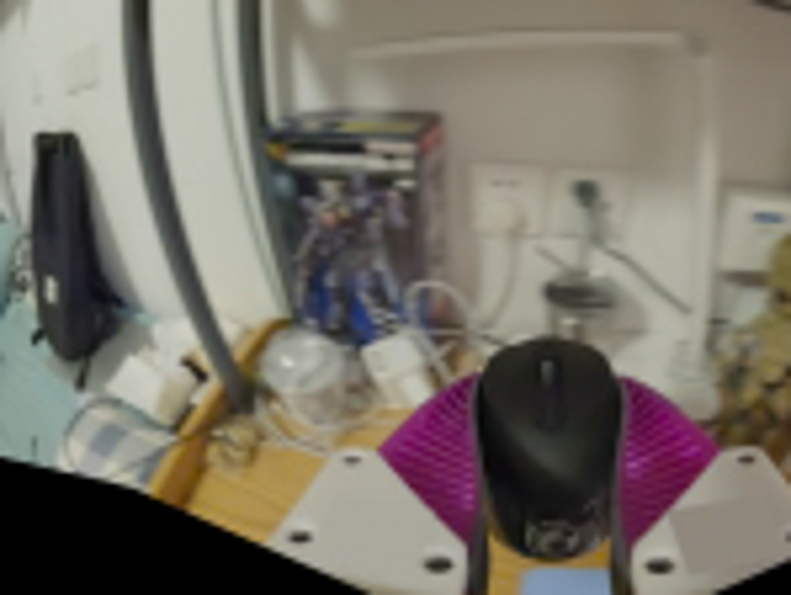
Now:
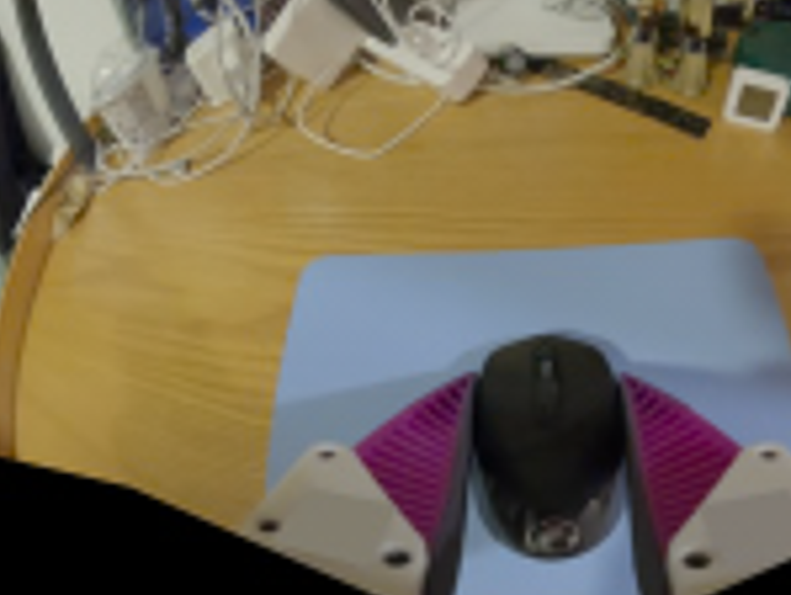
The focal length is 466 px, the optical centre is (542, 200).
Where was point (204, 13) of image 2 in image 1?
[379, 322]
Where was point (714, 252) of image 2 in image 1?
hidden
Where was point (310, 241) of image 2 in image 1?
[522, 557]
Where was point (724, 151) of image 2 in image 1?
hidden
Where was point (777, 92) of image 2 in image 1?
out of view
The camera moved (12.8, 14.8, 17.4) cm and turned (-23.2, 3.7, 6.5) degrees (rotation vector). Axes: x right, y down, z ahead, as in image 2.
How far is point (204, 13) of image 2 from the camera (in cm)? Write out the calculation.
Same point in image 1: (379, 322)
Lens distortion: too large to triangulate
Estimated depth ≈ 35.8 cm
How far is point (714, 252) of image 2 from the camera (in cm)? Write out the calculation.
Same point in image 1: hidden, so can't triangulate
Estimated depth ≈ 25.0 cm
